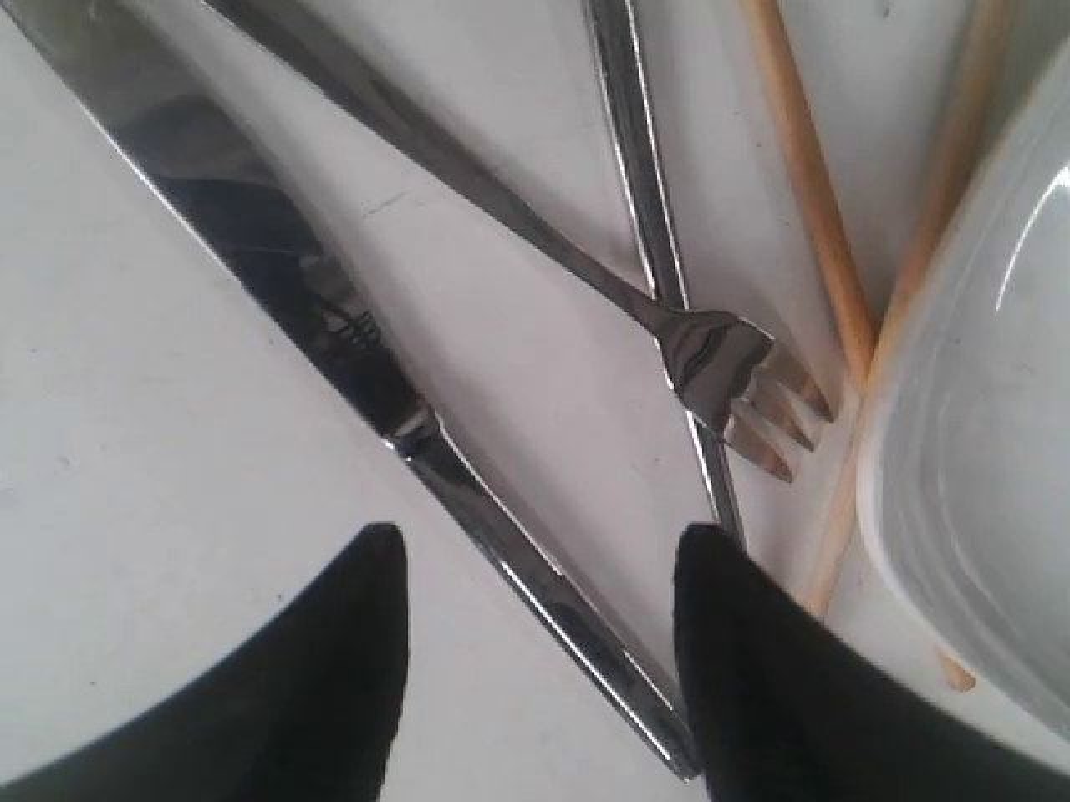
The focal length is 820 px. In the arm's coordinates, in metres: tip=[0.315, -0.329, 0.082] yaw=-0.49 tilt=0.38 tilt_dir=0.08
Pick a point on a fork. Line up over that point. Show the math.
Fork: pixel (502, 209)
Where the gripper would land: (464, 488)
Error right in the image ~ 0.008 m
Error up in the image ~ 0.054 m
Image right, in the arm's axes = (cos(yaw), sin(yaw)) = (cos(-0.49), sin(-0.49)) = (0.882, -0.471)
Image up, in the arm's axes = (-sin(yaw), cos(yaw)) = (0.471, 0.882)
Move = error right * image right + error up * image up = 0.008 * (0.882, -0.471) + 0.054 * (0.471, 0.882) = (0.032, 0.044) m
Goal = tip + move = (0.315, -0.329) + (0.032, 0.044) = (0.347, -0.285) m
Distance to move = sqrt(0.032**2 + 0.044**2) = 0.054 m
Lined up before the move (within 0.02 m)? 0.054 >= 0.02, so no
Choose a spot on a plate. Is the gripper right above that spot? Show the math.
Plate: pixel (987, 418)
Where the gripper would land: (464, 488)
Error right in the image ~ 0.121 m
Error up in the image ~ 0.008 m
Image right, in the arm's axes = (cos(yaw), sin(yaw)) = (cos(-0.49), sin(-0.49)) = (0.882, -0.471)
Image up, in the arm's axes = (-sin(yaw), cos(yaw)) = (0.471, 0.882)
Move = error right * image right + error up * image up = 0.121 * (0.882, -0.471) + 0.008 * (0.471, 0.882) = (0.110, -0.050) m
Goal = tip + move = (0.315, -0.329) + (0.110, -0.050) = (0.425, -0.379) m
Distance to move = sqrt(0.110**2 + (-0.050)**2) = 0.121 m
Lined up (within 0.02 m)? 0.121 >= 0.02, so no
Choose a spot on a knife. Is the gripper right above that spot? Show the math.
Knife: pixel (285, 284)
Where the gripper would land: (464, 488)
Error right in the image ~ -0.033 m
Error up in the image ~ 0.040 m
Image right, in the arm's axes = (cos(yaw), sin(yaw)) = (cos(-0.49), sin(-0.49)) = (0.882, -0.471)
Image up, in the arm's axes = (-sin(yaw), cos(yaw)) = (0.471, 0.882)
Move = error right * image right + error up * image up = -0.033 * (0.882, -0.471) + 0.040 * (0.471, 0.882) = (-0.010, 0.051) m
Goal = tip + move = (0.315, -0.329) + (-0.010, 0.051) = (0.305, -0.278) m
Distance to move = sqrt((-0.010)**2 + 0.051**2) = 0.052 m
Lined up (within 0.02 m)? 0.052 >= 0.02, so no
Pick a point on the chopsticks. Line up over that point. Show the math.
Chopsticks: pixel (811, 184)
Where the gripper would land: (464, 488)
Error right in the image ~ 0.074 m
Error up in the image ~ 0.060 m
Image right, in the arm's axes = (cos(yaw), sin(yaw)) = (cos(-0.49), sin(-0.49)) = (0.882, -0.471)
Image up, in the arm's axes = (-sin(yaw), cos(yaw)) = (0.471, 0.882)
Move = error right * image right + error up * image up = 0.074 * (0.882, -0.471) + 0.060 * (0.471, 0.882) = (0.094, 0.018) m
Goal = tip + move = (0.315, -0.329) + (0.094, 0.018) = (0.409, -0.311) m
Distance to move = sqrt(0.094**2 + 0.018**2) = 0.096 m
Lined up before the move (within 0.02 m)? 0.096 >= 0.02, so no
